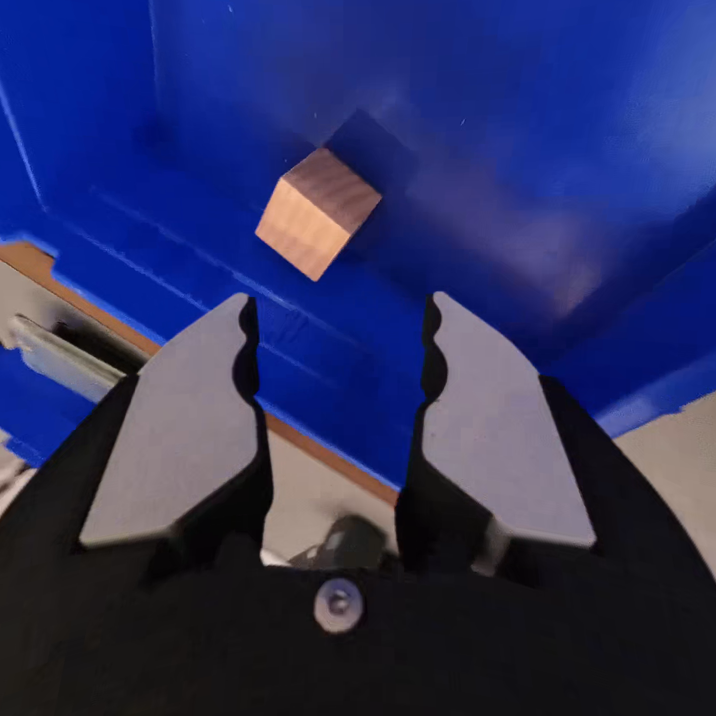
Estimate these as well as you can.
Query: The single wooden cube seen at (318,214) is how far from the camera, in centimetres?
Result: 16.9 cm or so.
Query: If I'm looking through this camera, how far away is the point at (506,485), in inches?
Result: 2.8 in, roughly.
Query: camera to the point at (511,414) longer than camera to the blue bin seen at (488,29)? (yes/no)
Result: no
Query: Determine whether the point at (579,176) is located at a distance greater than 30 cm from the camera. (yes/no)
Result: no
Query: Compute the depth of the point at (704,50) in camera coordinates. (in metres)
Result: Approximately 0.118 m.
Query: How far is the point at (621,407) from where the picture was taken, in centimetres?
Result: About 16.6 cm.
